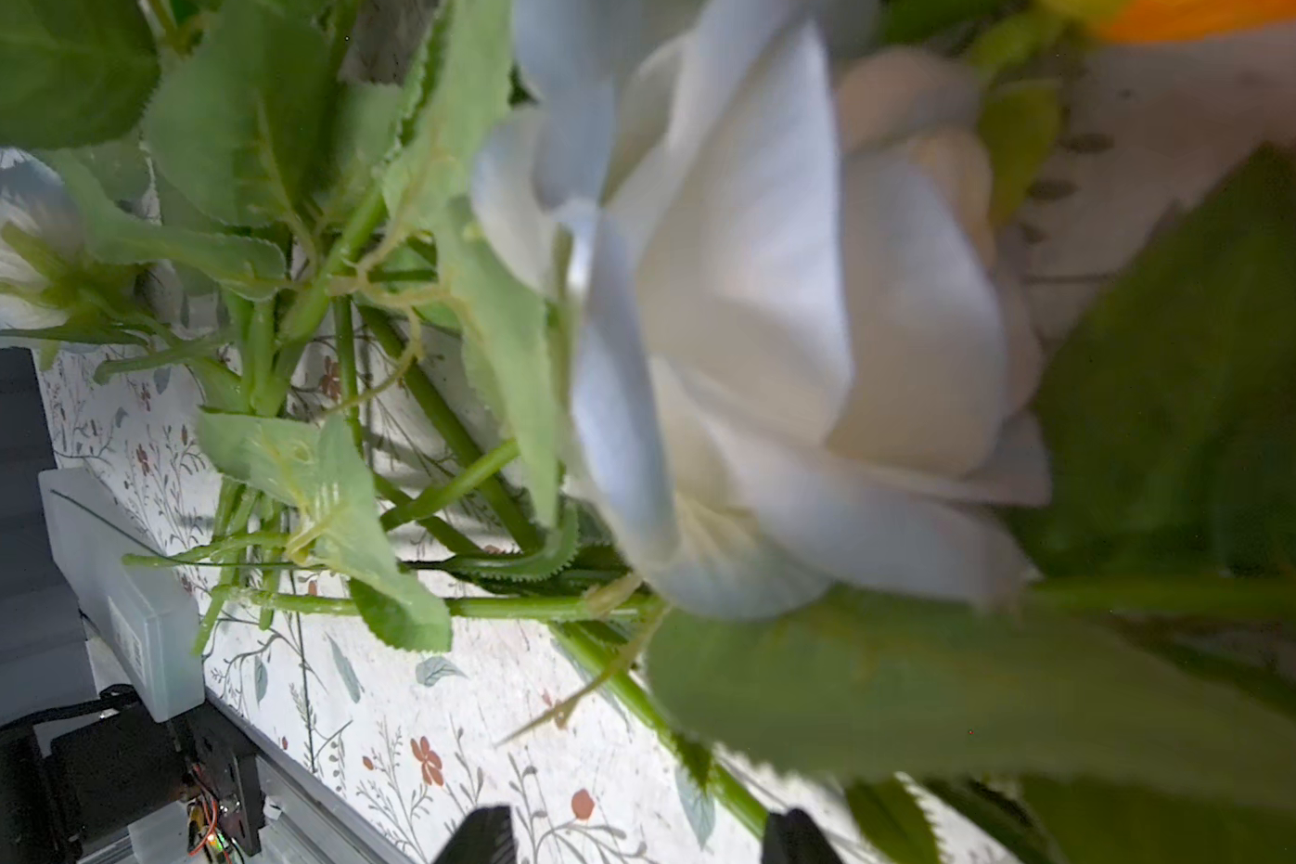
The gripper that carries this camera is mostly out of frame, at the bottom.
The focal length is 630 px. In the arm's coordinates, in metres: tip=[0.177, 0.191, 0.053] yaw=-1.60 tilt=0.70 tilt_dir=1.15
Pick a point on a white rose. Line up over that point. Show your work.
White rose: pixel (763, 325)
Where the gripper would land: (783, 704)
Offset right in the picture ≈ 0.026 m (measured parallel to the ground, though from here the point appears left of the landing spot)
Offset up in the picture ≈ 0.071 m
Picture right, in the arm's axes = (cos(yaw), sin(yaw)) = (cos(-1.60), sin(-1.60)) = (-0.029, -1.000)
Picture up, in the arm's axes = (-sin(yaw), cos(yaw)) = (1.000, -0.029)
Move = offset right · picture right + offset up · picture up = 0.026 · (-0.029, -1.000) + 0.071 · (1.000, -0.029) = (0.070, -0.028) m
New position = tip + move = (0.177, 0.191) + (0.070, -0.028) = (0.247, 0.163) m
Distance to move = √(0.070² + (-0.028)²) = 0.075 m
Lined up before the move (within 0.02 m)? 0.075 ≥ 0.02, so no
